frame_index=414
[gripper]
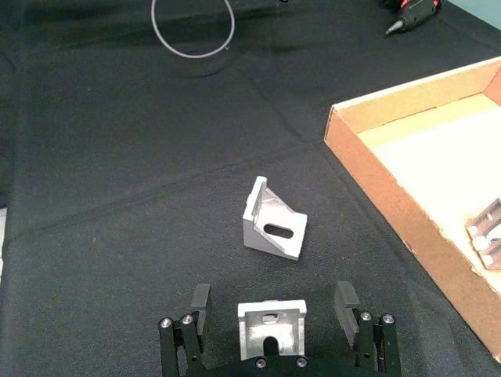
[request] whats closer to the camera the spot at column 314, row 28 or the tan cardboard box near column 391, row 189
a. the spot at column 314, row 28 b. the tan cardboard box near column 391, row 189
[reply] b. the tan cardboard box near column 391, row 189
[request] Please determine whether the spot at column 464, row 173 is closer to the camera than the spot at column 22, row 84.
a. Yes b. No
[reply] a. Yes
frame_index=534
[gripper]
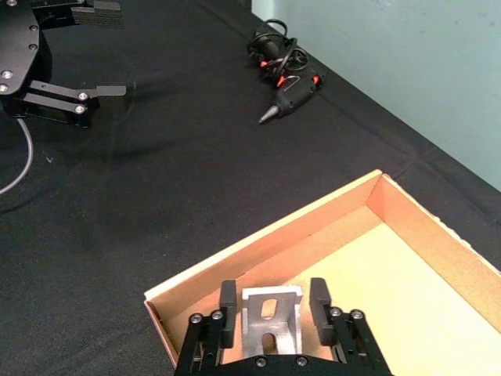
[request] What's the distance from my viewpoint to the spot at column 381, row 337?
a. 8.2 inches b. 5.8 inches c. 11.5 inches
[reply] a. 8.2 inches
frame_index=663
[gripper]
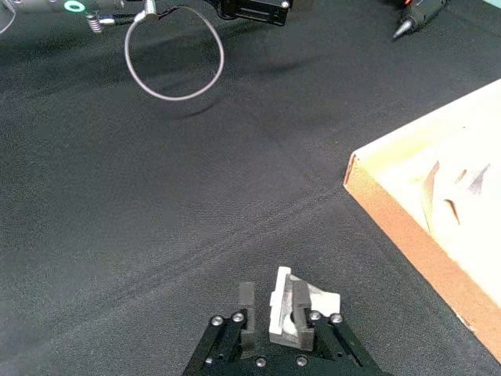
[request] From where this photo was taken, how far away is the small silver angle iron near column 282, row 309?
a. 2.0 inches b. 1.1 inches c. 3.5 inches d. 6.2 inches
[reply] d. 6.2 inches
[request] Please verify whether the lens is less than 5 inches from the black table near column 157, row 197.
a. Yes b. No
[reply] b. No
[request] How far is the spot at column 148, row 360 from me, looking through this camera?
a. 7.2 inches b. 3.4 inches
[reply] a. 7.2 inches
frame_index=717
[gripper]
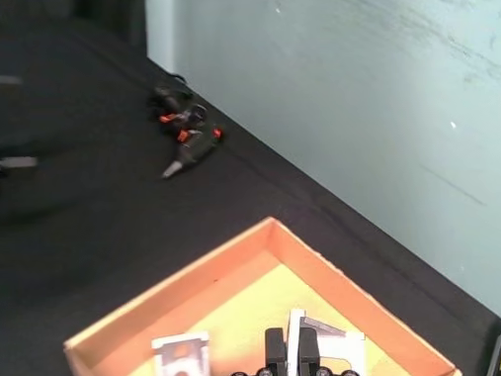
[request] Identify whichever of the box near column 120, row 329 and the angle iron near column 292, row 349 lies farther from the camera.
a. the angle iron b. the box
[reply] b. the box
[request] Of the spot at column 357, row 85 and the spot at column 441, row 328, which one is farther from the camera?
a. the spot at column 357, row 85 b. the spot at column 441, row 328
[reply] a. the spot at column 357, row 85
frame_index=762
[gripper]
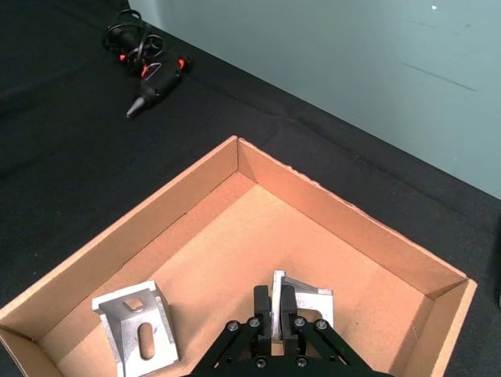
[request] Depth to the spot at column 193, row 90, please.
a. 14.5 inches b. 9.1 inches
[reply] a. 14.5 inches
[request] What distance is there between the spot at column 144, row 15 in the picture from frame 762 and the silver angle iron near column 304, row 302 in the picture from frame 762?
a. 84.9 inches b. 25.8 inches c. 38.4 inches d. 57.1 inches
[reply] c. 38.4 inches
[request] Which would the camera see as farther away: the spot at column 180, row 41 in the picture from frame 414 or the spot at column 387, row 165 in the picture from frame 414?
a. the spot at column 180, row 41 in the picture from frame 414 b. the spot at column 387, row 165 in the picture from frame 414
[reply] a. the spot at column 180, row 41 in the picture from frame 414
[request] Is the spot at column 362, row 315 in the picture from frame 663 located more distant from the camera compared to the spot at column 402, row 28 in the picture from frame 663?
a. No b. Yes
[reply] a. No
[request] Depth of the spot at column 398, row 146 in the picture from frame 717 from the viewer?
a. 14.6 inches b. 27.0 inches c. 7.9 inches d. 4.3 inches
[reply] b. 27.0 inches
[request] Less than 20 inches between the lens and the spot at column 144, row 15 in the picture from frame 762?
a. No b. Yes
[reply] a. No
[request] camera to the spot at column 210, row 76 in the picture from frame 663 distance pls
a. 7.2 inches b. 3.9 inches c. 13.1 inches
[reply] c. 13.1 inches
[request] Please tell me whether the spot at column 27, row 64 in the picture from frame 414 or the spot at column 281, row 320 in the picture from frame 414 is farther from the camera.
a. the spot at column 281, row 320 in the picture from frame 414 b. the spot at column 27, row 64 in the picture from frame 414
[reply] b. the spot at column 27, row 64 in the picture from frame 414
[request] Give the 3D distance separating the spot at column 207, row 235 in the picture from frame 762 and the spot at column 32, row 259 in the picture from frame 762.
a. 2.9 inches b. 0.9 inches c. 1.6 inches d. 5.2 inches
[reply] d. 5.2 inches
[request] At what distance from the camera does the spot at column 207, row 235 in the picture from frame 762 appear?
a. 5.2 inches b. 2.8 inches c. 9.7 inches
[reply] c. 9.7 inches
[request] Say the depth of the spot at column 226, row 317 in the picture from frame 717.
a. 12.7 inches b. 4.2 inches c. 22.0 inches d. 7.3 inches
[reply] a. 12.7 inches
